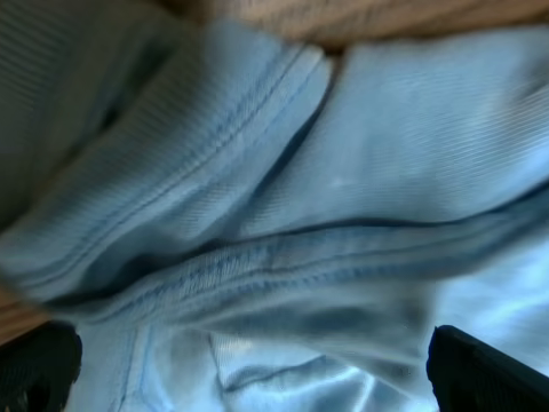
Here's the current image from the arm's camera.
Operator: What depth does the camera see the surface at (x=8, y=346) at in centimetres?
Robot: 7.1
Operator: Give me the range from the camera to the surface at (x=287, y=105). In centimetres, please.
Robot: 9.0
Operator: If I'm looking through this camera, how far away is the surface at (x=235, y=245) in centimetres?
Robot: 11.0
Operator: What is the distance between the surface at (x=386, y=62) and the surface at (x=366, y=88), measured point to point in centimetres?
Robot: 0.7
